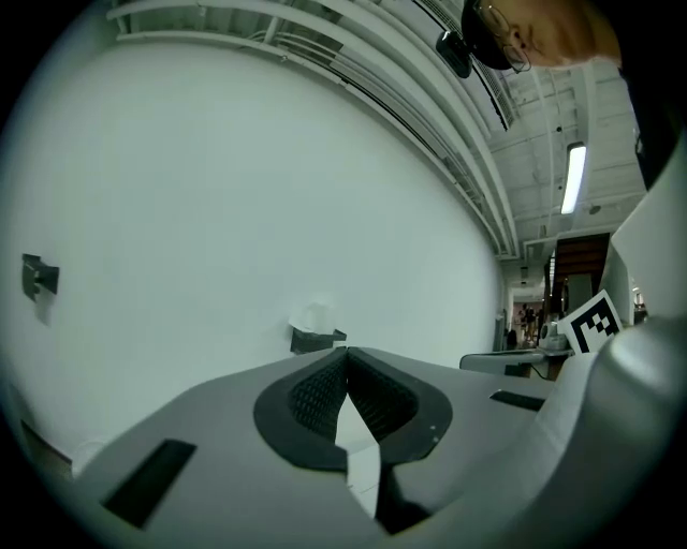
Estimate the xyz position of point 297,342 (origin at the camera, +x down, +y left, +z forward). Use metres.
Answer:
(0.241, 0.159, 0.520)

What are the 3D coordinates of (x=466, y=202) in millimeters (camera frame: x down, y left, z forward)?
(-947, -1634, 1770)

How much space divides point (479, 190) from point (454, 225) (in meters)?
0.722

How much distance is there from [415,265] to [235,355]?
3.280 ft

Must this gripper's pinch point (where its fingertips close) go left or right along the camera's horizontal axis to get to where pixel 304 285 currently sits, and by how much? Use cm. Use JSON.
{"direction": "left", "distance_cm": 15.2}

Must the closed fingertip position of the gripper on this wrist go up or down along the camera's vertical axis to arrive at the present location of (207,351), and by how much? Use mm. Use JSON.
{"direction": "down", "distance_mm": 190}

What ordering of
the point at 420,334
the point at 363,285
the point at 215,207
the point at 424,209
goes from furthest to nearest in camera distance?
the point at 424,209, the point at 420,334, the point at 363,285, the point at 215,207

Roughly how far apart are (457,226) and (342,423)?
189.0cm

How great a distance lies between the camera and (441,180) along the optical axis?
1.386m

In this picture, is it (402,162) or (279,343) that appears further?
(402,162)

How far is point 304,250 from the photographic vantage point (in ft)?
1.915

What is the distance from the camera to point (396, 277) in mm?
846

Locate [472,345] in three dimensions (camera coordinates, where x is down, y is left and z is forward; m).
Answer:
(0.903, -1.579, 1.587)

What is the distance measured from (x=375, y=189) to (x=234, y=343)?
0.937 meters

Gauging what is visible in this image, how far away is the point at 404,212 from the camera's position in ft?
3.072

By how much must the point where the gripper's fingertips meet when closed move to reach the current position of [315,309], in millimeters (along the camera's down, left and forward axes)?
(83, 116, 477)

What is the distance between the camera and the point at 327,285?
0.626m

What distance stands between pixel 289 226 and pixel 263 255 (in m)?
0.141

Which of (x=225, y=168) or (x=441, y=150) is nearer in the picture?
(x=225, y=168)

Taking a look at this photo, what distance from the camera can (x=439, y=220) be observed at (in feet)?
3.979

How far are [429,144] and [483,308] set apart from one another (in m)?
2.212

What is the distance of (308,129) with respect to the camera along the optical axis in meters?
0.624

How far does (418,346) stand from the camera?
0.923 m

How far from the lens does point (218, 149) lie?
41.7 centimetres

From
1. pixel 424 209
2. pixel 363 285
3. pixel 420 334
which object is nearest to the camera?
pixel 363 285

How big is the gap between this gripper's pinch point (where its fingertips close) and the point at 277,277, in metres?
0.478

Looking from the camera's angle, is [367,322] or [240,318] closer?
[240,318]
